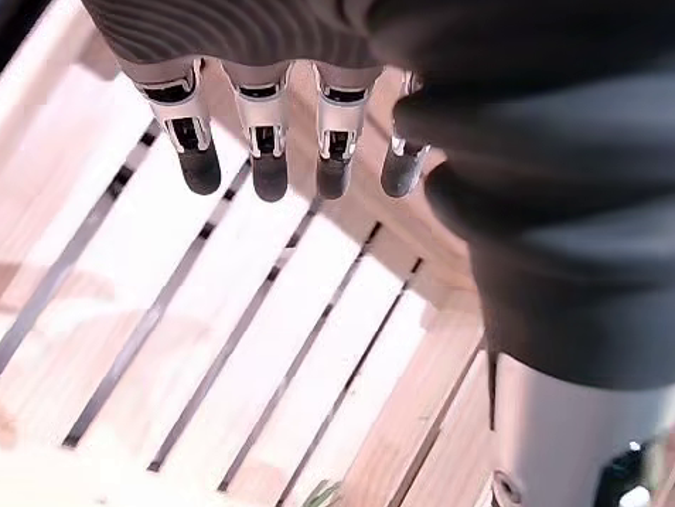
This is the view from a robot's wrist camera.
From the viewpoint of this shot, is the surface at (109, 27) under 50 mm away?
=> no
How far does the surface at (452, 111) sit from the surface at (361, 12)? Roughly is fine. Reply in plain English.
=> Around 19 mm, point to point.
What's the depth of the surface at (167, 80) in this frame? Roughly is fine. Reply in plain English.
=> That's 112 mm.
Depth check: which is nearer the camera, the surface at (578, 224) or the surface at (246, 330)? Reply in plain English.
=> The closer one is the surface at (578, 224).
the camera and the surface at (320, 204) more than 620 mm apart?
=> no
